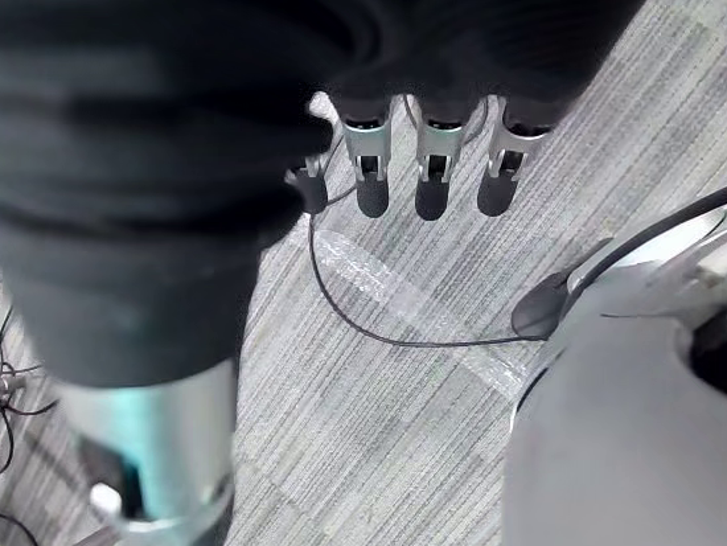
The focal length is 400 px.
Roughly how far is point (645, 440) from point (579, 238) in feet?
1.572

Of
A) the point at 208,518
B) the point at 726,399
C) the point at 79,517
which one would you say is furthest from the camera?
the point at 79,517

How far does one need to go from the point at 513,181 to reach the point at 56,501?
1104 millimetres

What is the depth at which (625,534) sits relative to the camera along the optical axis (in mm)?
109

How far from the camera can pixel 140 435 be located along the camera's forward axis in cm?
6.3

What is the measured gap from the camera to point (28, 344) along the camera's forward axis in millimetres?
863

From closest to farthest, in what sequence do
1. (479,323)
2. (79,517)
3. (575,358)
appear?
1. (575,358)
2. (479,323)
3. (79,517)

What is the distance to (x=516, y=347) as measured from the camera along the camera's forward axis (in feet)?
1.876

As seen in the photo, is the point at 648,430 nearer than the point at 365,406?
Yes

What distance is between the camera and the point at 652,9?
51.3 cm

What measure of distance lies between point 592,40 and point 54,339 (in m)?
0.098

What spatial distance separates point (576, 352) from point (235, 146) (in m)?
0.213

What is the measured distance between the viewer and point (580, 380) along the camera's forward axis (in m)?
0.184

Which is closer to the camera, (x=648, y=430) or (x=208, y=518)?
(x=208, y=518)

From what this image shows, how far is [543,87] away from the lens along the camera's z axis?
0.265 feet

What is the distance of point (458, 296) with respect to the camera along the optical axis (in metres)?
0.596

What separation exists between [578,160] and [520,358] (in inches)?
11.25

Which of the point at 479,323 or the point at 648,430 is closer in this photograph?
the point at 648,430

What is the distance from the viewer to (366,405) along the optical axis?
0.640 metres

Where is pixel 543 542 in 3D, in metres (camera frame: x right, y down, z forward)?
(0.063, 0.095, 0.136)

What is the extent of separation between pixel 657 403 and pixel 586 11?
13.1 centimetres

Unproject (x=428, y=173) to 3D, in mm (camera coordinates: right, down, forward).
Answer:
(26, -39, 157)

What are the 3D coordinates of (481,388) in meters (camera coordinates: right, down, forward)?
(0.177, 0.172, 0.587)
